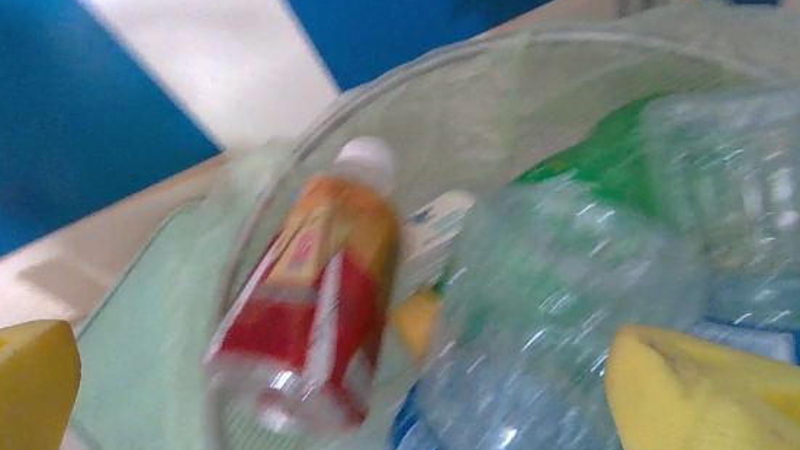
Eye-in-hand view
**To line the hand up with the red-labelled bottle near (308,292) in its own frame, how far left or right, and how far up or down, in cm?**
left 1.2; down 7.0

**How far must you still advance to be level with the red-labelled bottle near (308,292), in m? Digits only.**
0.095

